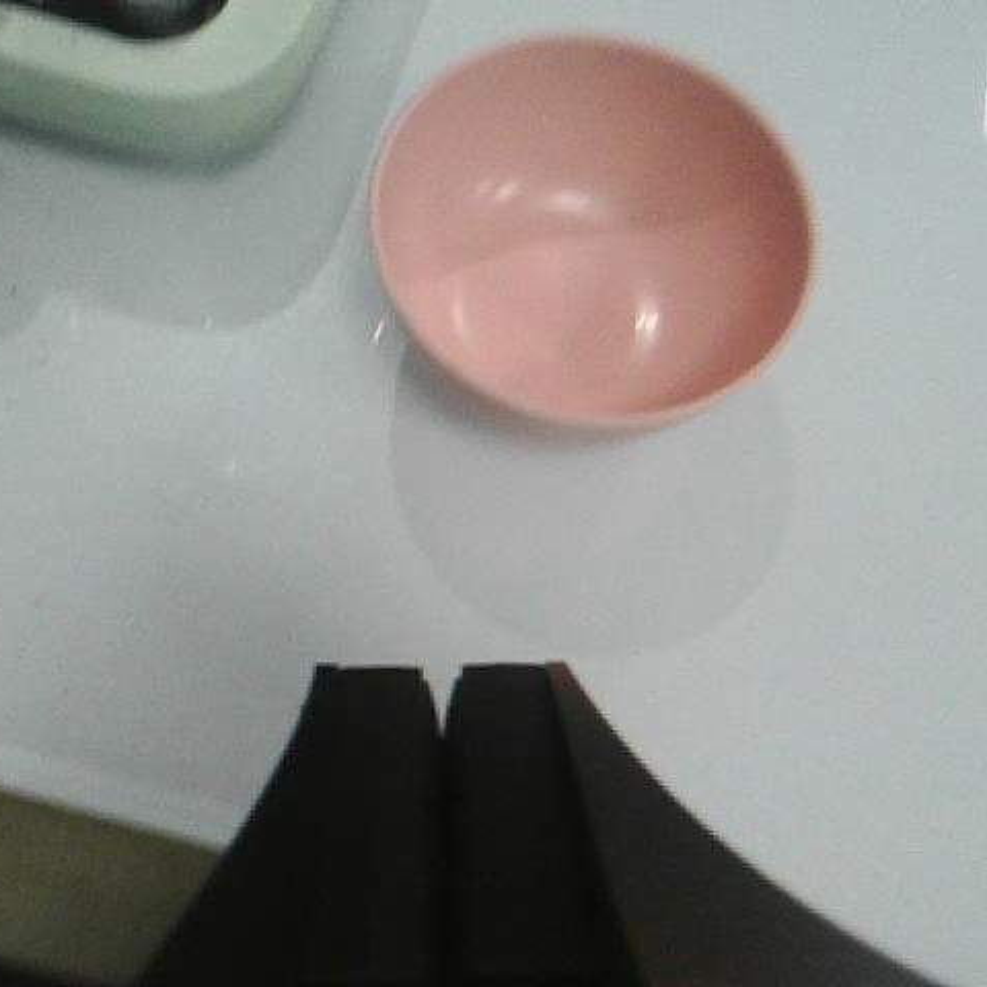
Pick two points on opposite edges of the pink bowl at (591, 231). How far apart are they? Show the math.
Real size ≈ 13.4 cm
Edges: (373, 232), (811, 232)
Apparent size = 811 - 373 = 438 px
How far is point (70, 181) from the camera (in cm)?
37.0
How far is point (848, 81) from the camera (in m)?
0.413
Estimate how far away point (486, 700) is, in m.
0.104
